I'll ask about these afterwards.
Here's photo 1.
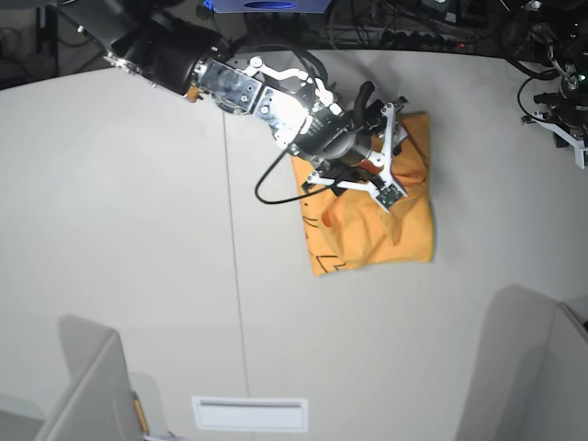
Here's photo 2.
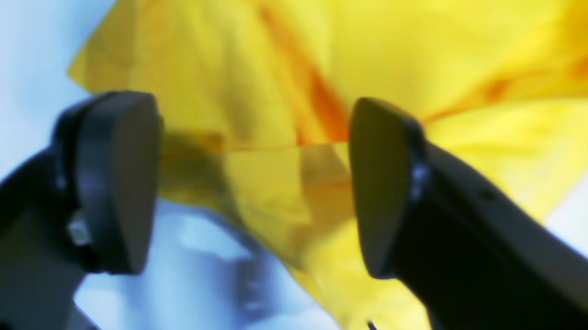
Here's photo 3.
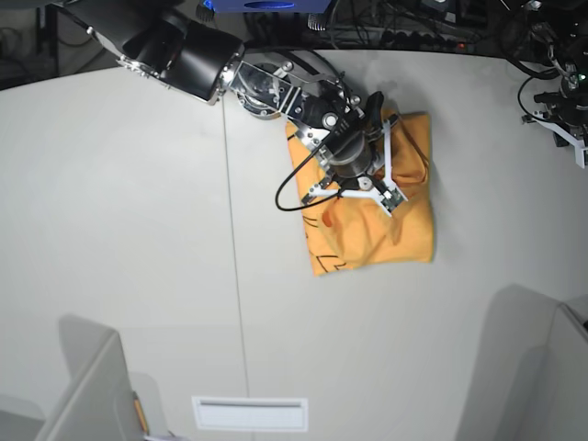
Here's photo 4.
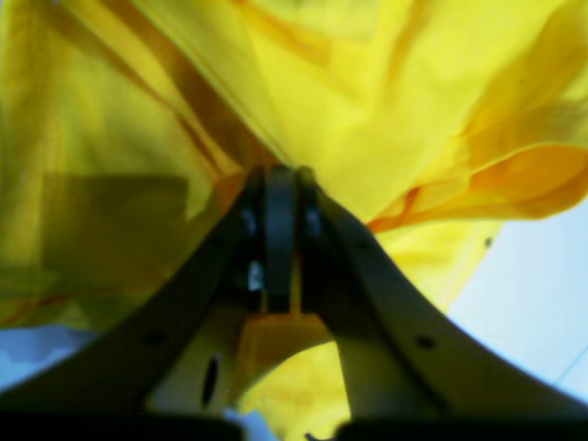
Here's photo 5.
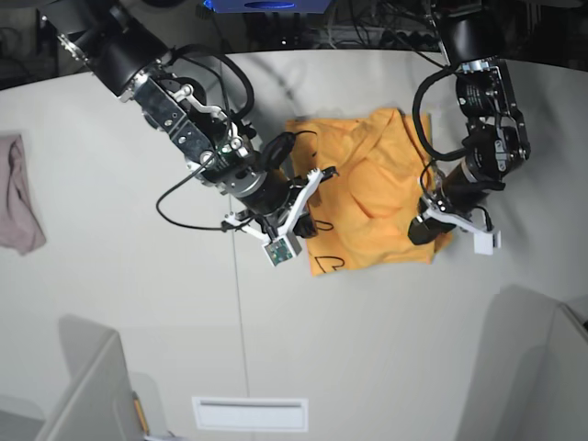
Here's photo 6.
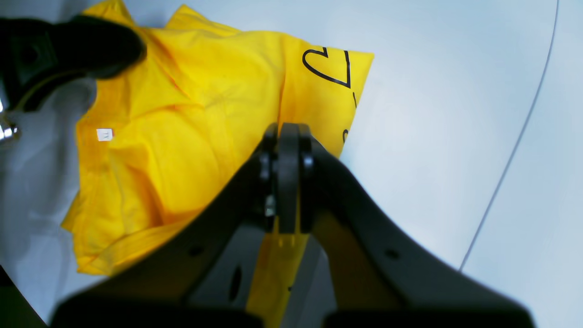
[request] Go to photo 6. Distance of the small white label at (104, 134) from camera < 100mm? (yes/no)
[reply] no
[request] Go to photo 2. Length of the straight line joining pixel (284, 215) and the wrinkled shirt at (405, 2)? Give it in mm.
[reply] about 106mm
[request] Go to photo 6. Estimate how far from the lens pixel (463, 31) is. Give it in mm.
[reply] about 214mm
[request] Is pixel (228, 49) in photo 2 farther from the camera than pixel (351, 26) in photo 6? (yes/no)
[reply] no
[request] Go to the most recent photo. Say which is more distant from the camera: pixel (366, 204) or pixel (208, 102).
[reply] pixel (208, 102)
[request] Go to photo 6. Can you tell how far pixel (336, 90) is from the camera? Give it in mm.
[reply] about 197mm
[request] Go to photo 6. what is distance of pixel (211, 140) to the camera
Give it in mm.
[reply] about 208mm
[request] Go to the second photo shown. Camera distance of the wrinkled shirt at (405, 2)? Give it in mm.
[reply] about 181mm
